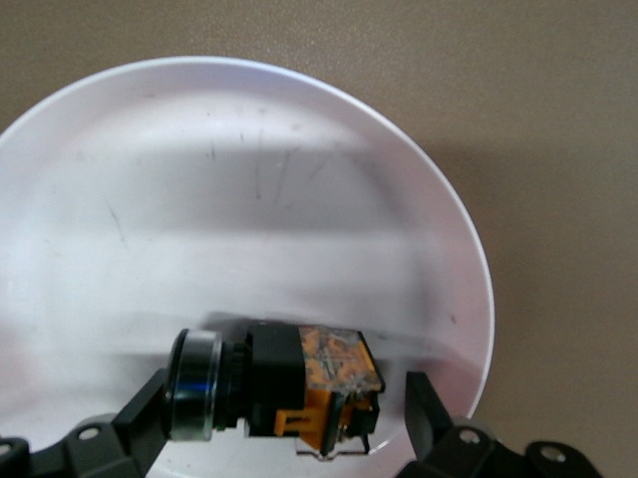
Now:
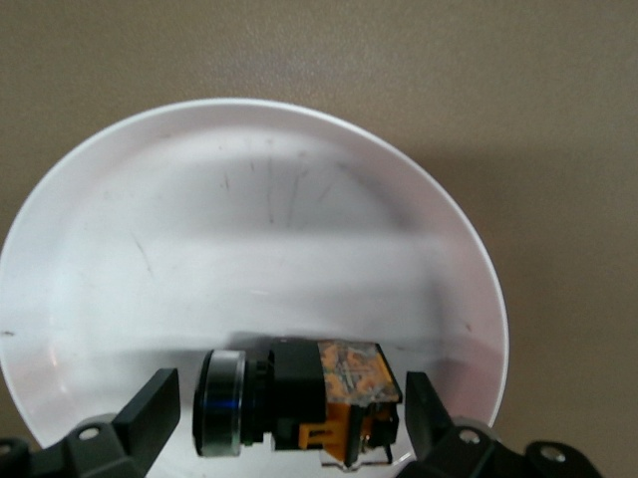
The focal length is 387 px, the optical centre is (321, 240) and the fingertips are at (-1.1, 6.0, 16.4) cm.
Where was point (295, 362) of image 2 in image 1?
[274, 346]
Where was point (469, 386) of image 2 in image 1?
[449, 379]
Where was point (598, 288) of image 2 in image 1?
[583, 287]
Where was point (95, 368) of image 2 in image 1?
[58, 344]
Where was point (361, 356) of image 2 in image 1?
[342, 342]
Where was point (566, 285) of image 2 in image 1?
[553, 283]
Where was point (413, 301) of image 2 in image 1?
[400, 293]
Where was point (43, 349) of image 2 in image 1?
[1, 318]
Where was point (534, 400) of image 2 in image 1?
[512, 396]
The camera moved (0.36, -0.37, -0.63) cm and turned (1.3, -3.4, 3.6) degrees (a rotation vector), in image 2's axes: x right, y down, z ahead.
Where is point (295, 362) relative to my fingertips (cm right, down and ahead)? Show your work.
Match in image 1: (274, 346)
Lens distortion: small
With the camera's turn undone = (274, 346) rotated by (-1.3, 3.4, -3.6) degrees = (304, 357)
Shift in x = 304 - 295 = 9 px, too small to triangulate
Depth by eye ≈ 13.7 cm
Right of the camera = (x - centre x) · depth / focal length = (295 - 321) · 13.7 / 387 = -0.9 cm
Down from the camera = (y - centre y) · depth / focal length = (362 - 240) · 13.7 / 387 = 4.3 cm
Offset = (right, down, depth) - fingertips = (-0.9, 4.3, 13.7) - (-1.1, 6.0, 16.4) = (0.2, -1.7, -2.7) cm
Would the fingertips close on that exact spot? no
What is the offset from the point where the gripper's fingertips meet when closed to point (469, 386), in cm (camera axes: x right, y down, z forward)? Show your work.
Match in image 1: (449, 379)
Lens distortion: small
With the camera's turn undone = (449, 379) rotated by (-1.3, 3.4, -3.6) degrees = (485, 383)
Shift in x = 485 - 469 = 16 px
Pixels from centre = 485 - 321 = 164 px
Depth = (focal length · move right - pixels from centre · move ahead) / shift = (387 · 0.36 - 164 · (-0.63)) / 16 = (139.32 - (-103.32)) / 16 = 242.64 / 16 = 15.2 cm
Right of the camera = (x - centre x) · depth / focal length = (469 - 321) · 15.2 / 387 = 5.8 cm
Down from the camera = (y - centre y) · depth / focal length = (386 - 240) · 15.2 / 387 = 5.7 cm
Offset = (right, down, depth) - fingertips = (5.8, 5.7, 15.2) - (-1.1, 6.0, 16.4) = (6.9, -0.3, -1.2) cm
Would the fingertips close on that exact spot? no
